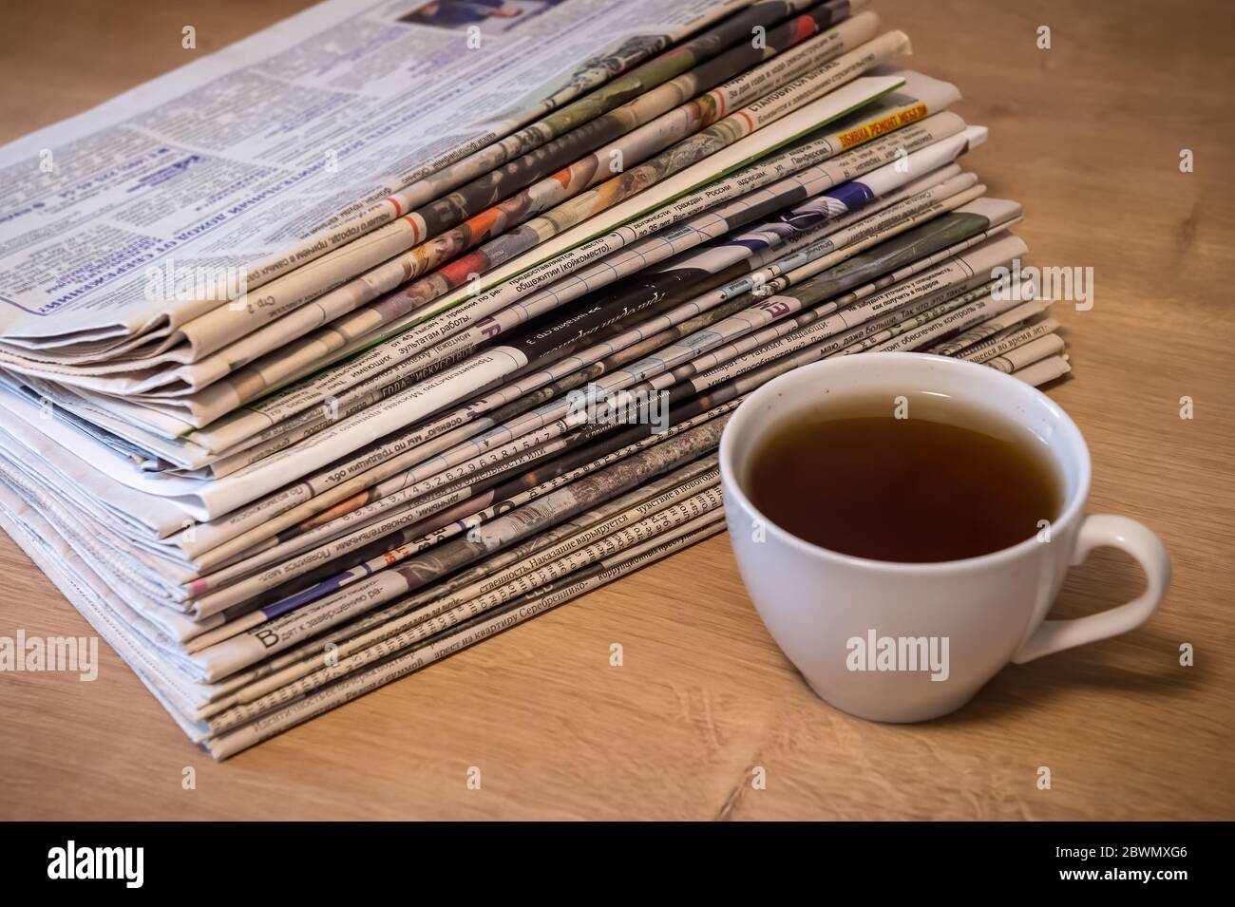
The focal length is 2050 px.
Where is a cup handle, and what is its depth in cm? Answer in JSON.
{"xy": [1116, 614], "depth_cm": 52.7}
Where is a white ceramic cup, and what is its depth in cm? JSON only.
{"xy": [921, 601], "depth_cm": 49.4}
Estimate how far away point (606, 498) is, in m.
0.595
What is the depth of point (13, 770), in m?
0.535
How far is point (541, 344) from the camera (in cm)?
57.5
